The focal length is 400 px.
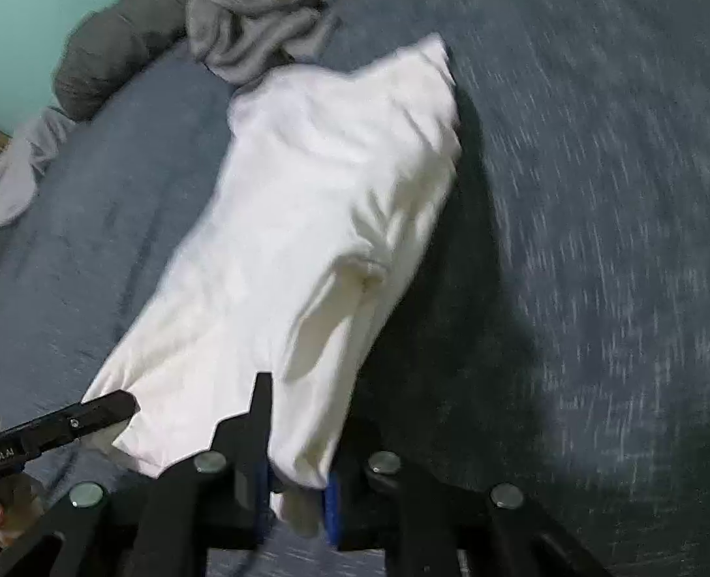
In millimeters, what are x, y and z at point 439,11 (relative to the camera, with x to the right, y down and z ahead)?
(99, -285, 342)

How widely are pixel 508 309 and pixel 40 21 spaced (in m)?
1.66

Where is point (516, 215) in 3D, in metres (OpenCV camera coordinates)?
(0.095, -0.041, 0.218)

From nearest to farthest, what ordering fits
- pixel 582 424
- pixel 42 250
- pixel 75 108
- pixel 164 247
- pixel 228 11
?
pixel 582 424, pixel 164 247, pixel 228 11, pixel 42 250, pixel 75 108

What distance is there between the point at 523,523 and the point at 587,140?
228 mm

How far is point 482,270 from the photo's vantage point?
21.6cm

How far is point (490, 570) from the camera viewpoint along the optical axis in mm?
55

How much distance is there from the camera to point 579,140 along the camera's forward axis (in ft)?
0.69

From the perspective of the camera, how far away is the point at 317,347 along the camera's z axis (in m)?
0.10

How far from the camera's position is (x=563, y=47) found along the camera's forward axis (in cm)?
24.1

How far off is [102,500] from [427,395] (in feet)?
0.55

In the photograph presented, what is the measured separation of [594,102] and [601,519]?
0.778 feet

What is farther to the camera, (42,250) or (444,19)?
(42,250)

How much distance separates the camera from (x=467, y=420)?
18.6cm

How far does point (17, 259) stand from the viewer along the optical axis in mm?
809

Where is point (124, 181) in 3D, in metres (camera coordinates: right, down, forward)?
(-0.371, -0.178, 0.562)

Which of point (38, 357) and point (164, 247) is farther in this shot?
point (38, 357)

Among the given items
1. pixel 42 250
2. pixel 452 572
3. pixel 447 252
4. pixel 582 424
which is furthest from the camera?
pixel 42 250

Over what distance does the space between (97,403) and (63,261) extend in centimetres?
55.3

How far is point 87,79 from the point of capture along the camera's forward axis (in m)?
0.84

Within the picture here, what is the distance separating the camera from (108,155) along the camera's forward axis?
686 mm

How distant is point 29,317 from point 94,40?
79.4cm

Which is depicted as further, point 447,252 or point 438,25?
point 438,25
